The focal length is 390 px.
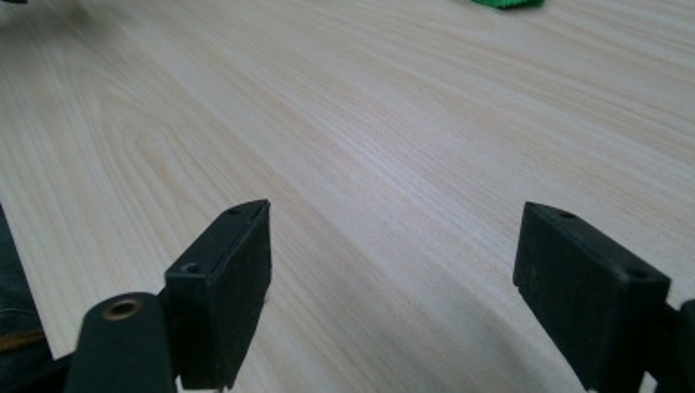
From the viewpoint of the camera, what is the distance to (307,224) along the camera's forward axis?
154 mm

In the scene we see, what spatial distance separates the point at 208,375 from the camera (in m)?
0.07

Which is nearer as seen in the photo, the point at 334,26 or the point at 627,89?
the point at 627,89

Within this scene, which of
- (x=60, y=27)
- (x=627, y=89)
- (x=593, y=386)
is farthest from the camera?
(x=60, y=27)

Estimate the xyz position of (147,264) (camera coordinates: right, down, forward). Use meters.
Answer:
(-0.081, 0.027, 0.159)

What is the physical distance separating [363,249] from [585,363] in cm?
8.3

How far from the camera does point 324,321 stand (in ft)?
0.43

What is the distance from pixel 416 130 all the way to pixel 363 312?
8.1 centimetres

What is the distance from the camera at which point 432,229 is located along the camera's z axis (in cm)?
14.2

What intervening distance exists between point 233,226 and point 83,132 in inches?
7.30

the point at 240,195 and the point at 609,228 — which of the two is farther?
the point at 240,195

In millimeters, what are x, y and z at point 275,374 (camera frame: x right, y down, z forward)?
(-23, 57, 125)

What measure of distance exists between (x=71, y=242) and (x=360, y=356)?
0.455 feet

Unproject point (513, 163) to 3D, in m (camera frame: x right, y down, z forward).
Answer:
(0.064, -0.013, 0.150)

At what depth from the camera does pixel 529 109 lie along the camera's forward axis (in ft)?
0.54

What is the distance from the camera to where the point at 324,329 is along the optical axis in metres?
0.13

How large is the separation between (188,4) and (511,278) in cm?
27.6

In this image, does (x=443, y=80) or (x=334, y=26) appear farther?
(x=334, y=26)

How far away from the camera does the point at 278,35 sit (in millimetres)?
232

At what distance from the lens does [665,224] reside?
12.5 centimetres

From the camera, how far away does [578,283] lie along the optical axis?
7.2 cm

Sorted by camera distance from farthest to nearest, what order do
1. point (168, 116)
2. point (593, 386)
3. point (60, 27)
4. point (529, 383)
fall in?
point (60, 27) > point (168, 116) > point (529, 383) > point (593, 386)

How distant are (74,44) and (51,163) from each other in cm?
11.9
